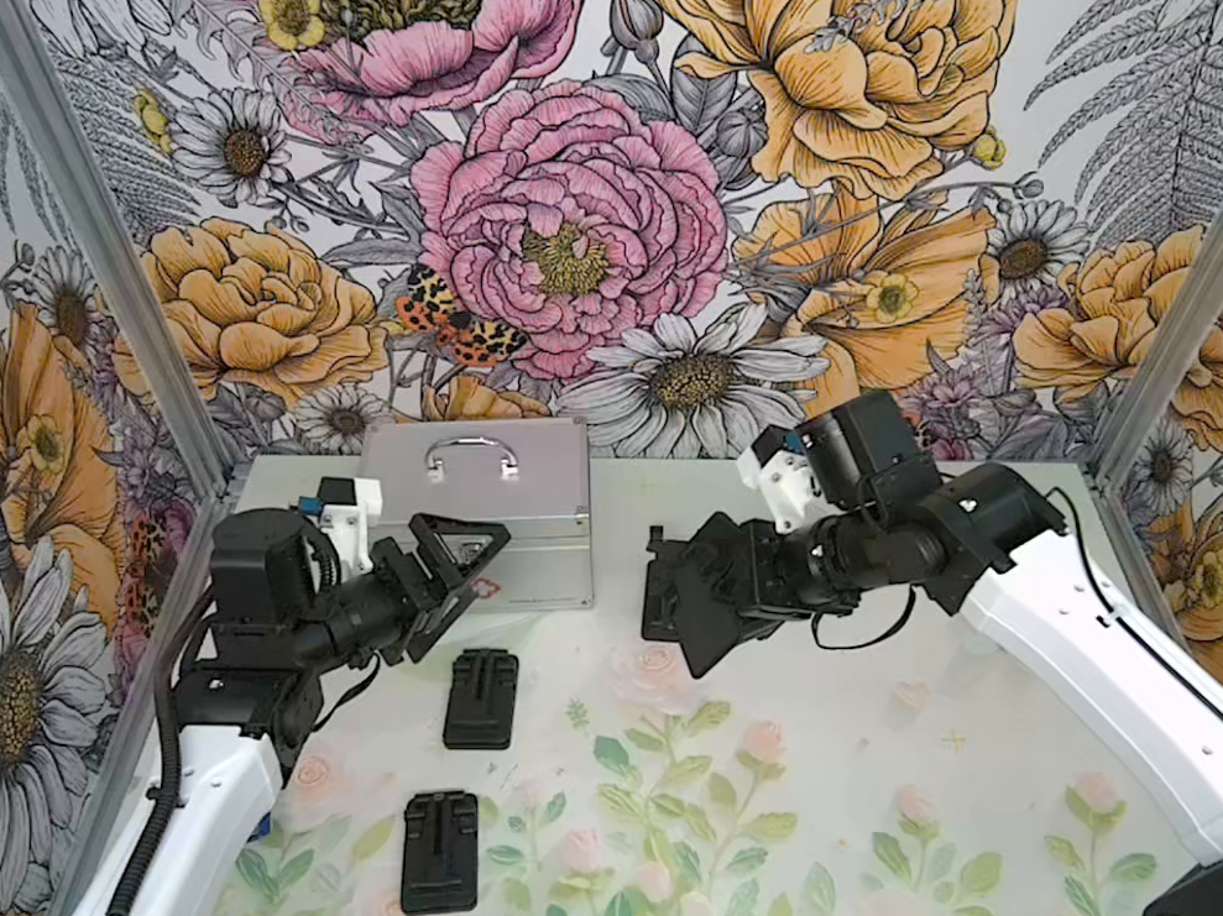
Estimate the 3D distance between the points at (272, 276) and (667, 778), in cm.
70.4
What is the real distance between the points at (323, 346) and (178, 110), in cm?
29.4
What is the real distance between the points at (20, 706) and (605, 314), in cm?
72.2
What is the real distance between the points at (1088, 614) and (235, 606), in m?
0.508
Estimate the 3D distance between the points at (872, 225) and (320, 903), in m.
0.885
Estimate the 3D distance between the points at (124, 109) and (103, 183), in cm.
9.0
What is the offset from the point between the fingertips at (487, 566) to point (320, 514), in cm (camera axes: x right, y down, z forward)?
-12.1, -4.1, -5.2
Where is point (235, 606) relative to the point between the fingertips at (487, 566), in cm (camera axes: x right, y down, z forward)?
-13.6, 2.3, -17.5
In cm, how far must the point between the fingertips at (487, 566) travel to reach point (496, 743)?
28.2
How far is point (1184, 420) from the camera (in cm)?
112.5
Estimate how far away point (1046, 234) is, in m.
1.027
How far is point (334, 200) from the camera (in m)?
0.990
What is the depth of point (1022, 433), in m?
1.256
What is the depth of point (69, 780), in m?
0.952
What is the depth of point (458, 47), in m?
0.878
